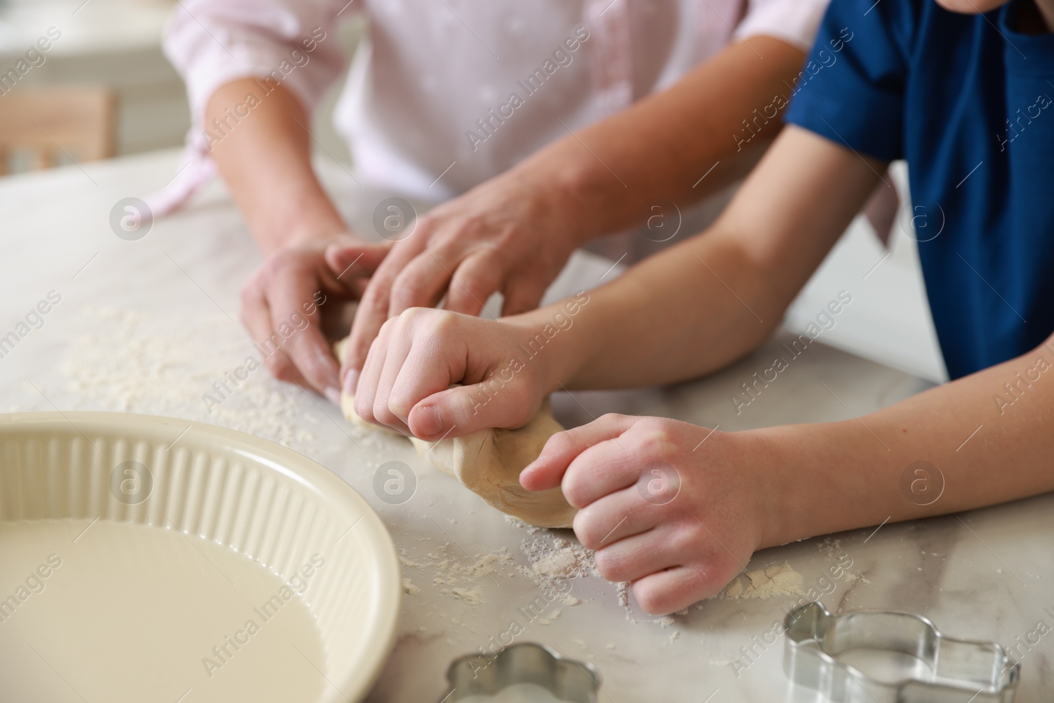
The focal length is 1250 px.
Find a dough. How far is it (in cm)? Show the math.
Location: (491, 463)
Edges: (342, 393), (576, 509)
Size in the image = √((576 - 342)² + (509 - 393)²) = 261 px
Actual size ≈ 17.0 cm
Distance from the camera = focal length × actual size / size in the image = 1250 × 17.0 / 261 = 81.4 cm
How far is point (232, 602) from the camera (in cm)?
75.3
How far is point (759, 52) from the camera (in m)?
1.173
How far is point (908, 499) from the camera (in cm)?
82.1
